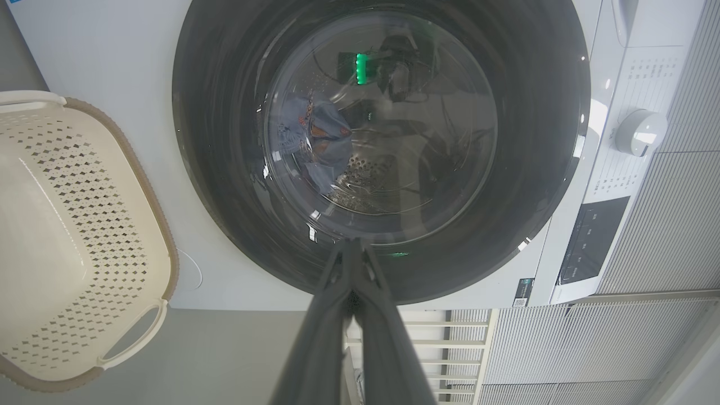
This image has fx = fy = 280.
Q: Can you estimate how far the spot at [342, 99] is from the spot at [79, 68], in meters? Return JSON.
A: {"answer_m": 0.359}
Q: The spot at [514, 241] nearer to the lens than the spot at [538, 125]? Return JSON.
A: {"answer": false}
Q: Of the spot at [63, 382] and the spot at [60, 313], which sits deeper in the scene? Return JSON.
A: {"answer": "spot at [60, 313]"}
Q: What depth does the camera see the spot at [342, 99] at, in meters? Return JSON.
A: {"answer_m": 0.376}
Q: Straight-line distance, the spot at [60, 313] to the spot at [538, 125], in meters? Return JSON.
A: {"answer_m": 0.699}
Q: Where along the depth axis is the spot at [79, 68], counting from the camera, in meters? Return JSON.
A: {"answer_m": 0.348}
